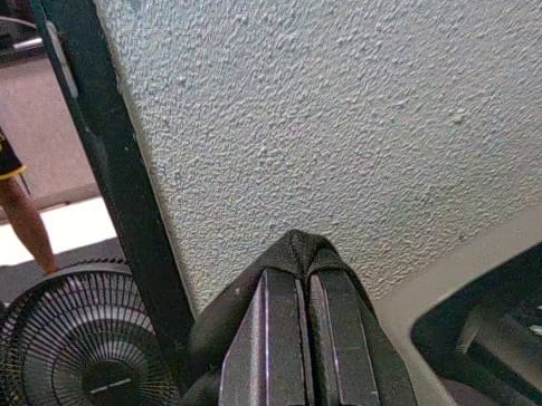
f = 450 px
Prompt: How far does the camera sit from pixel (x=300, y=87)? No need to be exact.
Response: I'd say 0.26 meters.

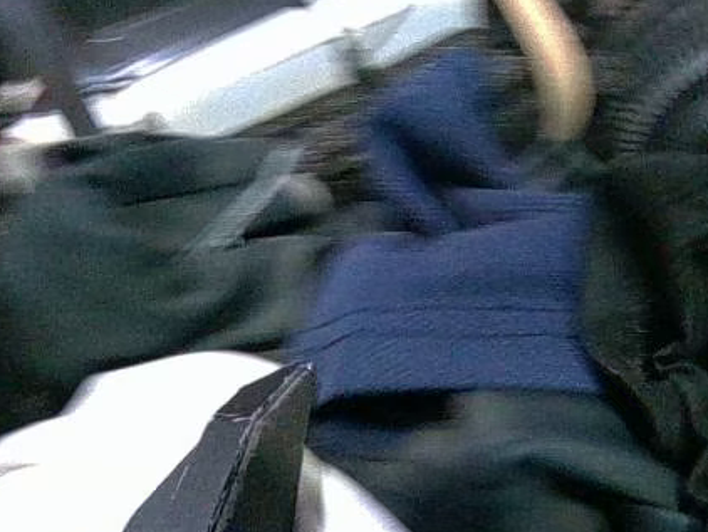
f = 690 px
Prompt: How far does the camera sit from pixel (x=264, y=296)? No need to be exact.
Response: I'd say 0.17 meters.

